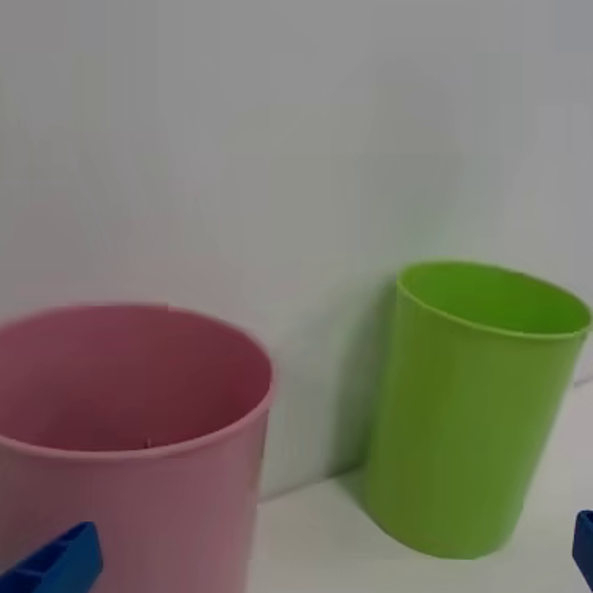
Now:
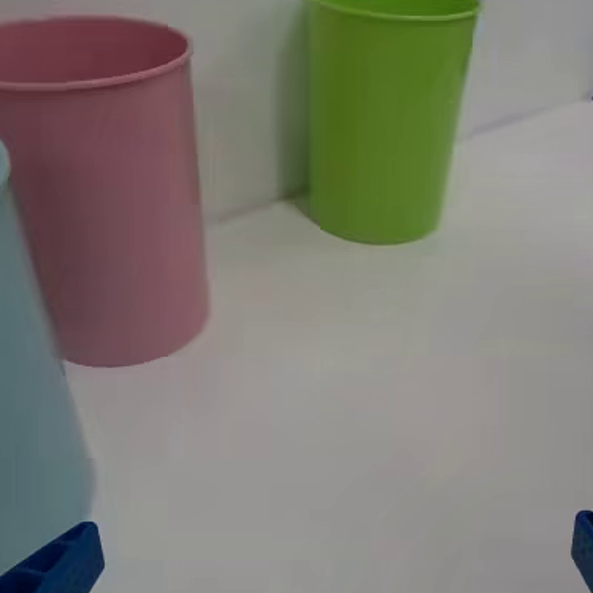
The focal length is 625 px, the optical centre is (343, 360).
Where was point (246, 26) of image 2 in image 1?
[323, 305]
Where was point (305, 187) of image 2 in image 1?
[360, 464]
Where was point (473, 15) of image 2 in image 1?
[583, 334]
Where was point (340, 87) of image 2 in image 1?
[425, 389]
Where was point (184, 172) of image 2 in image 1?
[243, 523]
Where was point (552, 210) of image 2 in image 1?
out of view
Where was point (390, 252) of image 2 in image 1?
[459, 569]
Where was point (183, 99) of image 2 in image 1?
[258, 445]
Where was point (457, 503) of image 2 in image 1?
out of view
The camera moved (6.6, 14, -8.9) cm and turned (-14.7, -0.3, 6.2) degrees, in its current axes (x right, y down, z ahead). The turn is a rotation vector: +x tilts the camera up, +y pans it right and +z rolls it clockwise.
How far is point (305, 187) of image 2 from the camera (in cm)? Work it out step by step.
Match in image 1: (360, 464)
Lens distortion: small
Without the rotation = (360, 464) rotated by (14.7, 0.3, -6.2) degrees = (365, 300)
Shift in y = 300 - 187 = 113 px
Pixels from centre = 300 - 360 = -60 px
Depth = (focal length · move down - pixels from centre · move ahead) / shift = (625 · 14 - (-60) · (-8.9)) / 113 = (8750 - 534) / 113 = 8216 / 113 = 72.7 cm
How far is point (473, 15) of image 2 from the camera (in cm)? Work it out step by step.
Match in image 1: (583, 334)
Lens distortion: small
Without the rotation = (583, 334) rotated by (14.7, 0.3, -6.2) degrees = (586, 140)
Shift in y = 140 - 15 = 125 px
Pixels from centre = 140 - 360 = -220 px
Depth = (focal length · move down - pixels from centre · move ahead) / shift = (625 · 14 - (-220) · (-8.9)) / 125 = (8750 - 1958) / 125 = 6792 / 125 = 54.3 cm
